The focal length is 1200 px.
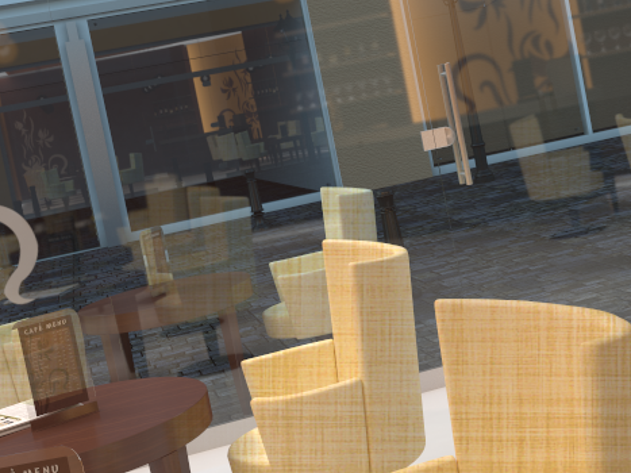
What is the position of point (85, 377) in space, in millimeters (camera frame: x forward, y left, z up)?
(3839, 708, -435)

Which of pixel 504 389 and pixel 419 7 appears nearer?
pixel 504 389

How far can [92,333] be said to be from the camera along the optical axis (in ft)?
18.2

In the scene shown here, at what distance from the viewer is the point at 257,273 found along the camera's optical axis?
18.6 feet

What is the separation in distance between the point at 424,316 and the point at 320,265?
0.58m

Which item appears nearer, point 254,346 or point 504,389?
point 504,389

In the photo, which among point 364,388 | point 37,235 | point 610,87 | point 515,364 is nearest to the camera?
point 515,364

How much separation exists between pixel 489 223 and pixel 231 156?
1.31 metres

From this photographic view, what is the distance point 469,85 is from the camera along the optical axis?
19.1 ft

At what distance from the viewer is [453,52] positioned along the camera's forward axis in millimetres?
5783

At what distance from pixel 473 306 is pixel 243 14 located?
3255mm

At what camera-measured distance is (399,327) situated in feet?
12.0

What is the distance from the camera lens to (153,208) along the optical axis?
556cm

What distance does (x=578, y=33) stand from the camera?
590 cm

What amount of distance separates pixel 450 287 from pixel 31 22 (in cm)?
231

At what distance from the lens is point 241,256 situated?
18.6ft

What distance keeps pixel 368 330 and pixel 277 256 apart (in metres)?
2.18

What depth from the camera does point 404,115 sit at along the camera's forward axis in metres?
5.76

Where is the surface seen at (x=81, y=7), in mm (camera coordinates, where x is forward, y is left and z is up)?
(5435, 1044, 1029)

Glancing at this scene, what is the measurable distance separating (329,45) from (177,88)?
74 centimetres

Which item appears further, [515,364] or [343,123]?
[343,123]

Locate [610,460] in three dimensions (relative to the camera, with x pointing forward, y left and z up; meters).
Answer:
(2.03, -0.50, -0.38)

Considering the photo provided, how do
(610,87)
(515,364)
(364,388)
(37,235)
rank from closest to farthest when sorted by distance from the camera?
(515,364)
(364,388)
(37,235)
(610,87)
